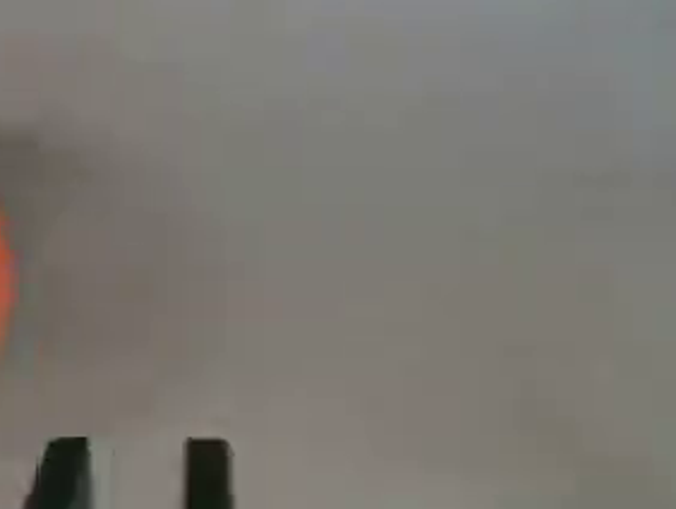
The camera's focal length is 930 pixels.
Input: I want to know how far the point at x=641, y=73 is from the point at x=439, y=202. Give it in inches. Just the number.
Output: 5.5
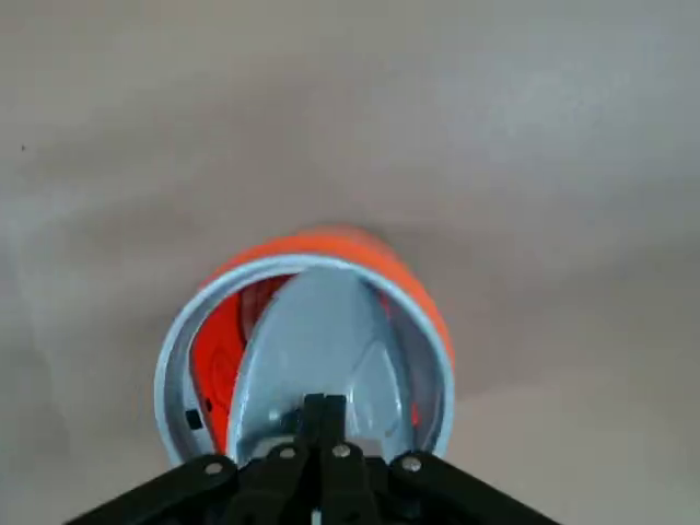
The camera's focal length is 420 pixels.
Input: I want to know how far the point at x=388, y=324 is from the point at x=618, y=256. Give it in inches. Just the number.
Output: 12.2
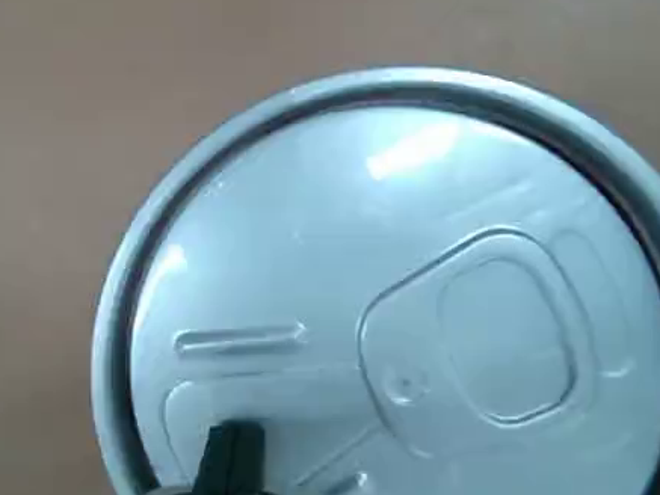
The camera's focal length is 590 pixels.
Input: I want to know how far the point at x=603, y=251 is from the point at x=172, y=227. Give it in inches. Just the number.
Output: 4.4
